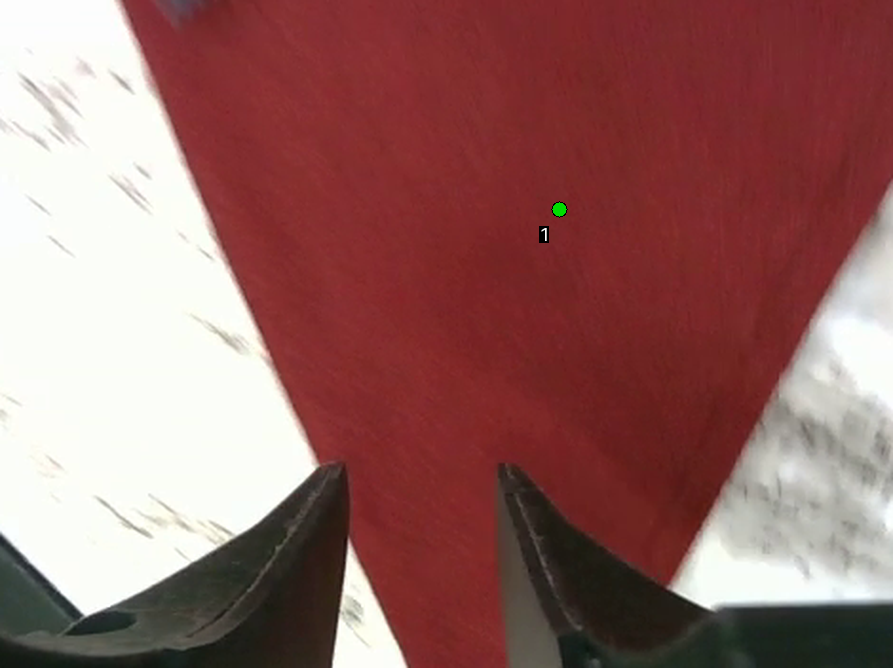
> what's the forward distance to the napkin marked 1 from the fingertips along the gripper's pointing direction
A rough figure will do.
~62 millimeters
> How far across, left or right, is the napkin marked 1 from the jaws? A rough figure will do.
32 millimeters to the right
